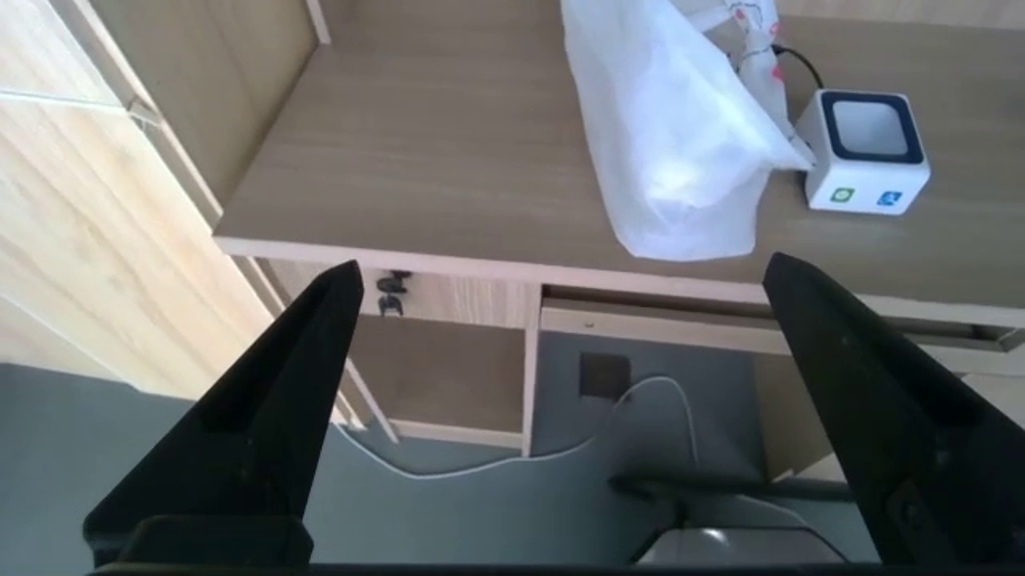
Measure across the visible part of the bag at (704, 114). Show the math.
True size ≈ 18.8 cm
Edges: (588, 142), (784, 96)
Size in pixels = √((784 − 588)² + (142 − 96)²) = 201 px
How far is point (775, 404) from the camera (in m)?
1.083
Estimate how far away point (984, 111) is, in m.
0.633
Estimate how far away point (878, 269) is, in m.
0.497
